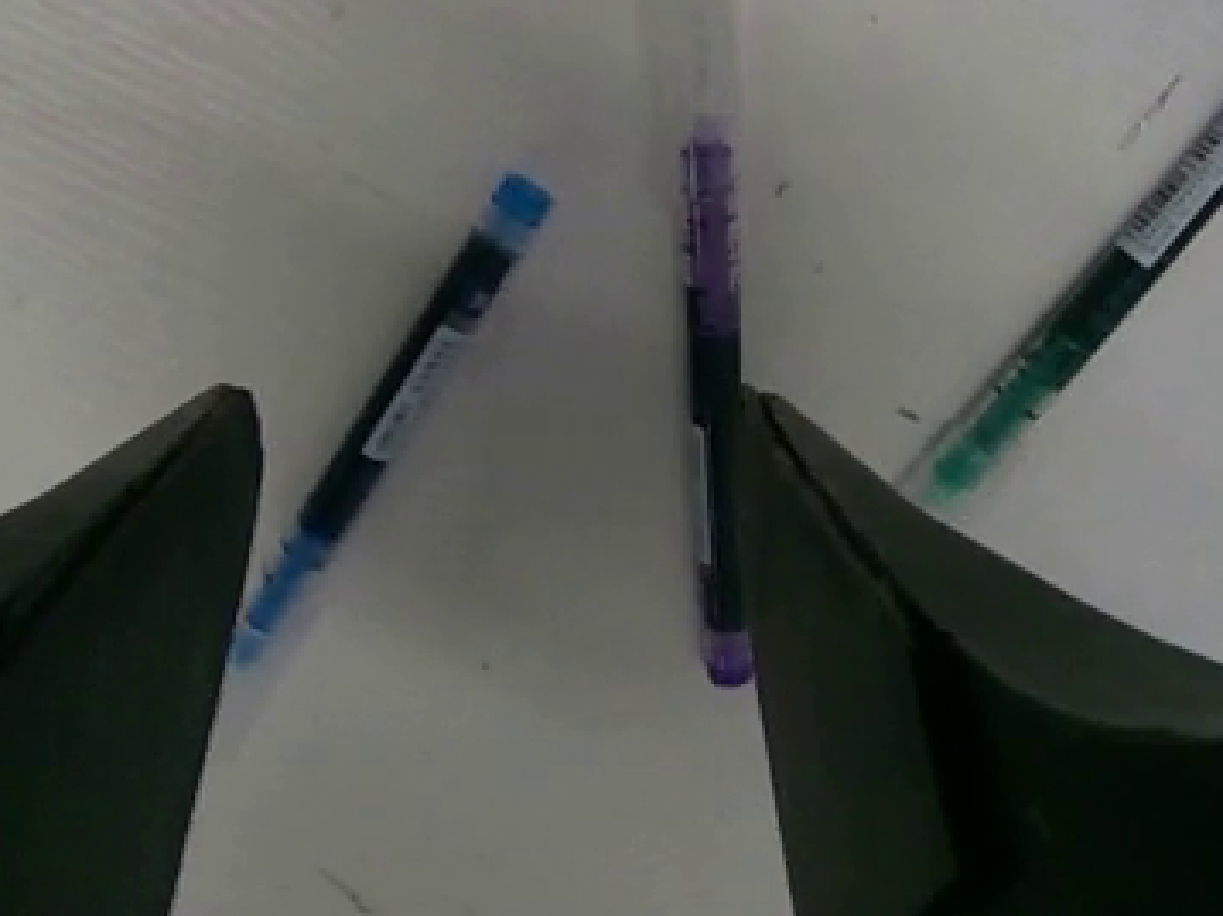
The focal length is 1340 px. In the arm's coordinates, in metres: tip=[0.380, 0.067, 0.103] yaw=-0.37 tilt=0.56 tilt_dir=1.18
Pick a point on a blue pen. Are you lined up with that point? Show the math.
Blue pen: at (517, 210)
Where the gripper would land: (512, 195)
Offset right in the picture ~ 0.001 m
Offset up in the picture ~ -0.003 m
Picture right, in the arm's axes = (cos(yaw), sin(yaw)) = (cos(-0.37), sin(-0.37)) = (0.932, -0.362)
Picture up, in the arm's axes = (-sin(yaw), cos(yaw)) = (0.362, 0.932)
Move = offset right * picture right + offset up * picture up = 0.001 * (0.932, -0.362) + (-0.003) * (0.362, 0.932) = (0.000, -0.003) m
Goal = tip + move = (0.380, 0.067) + (0.000, -0.003) = (0.380, 0.064) m
Length of the move = sqrt(0.000**2 + (-0.003)**2) = 0.003 m
Lined up (within 0.02 m)? 0.003 < 0.02, so yes
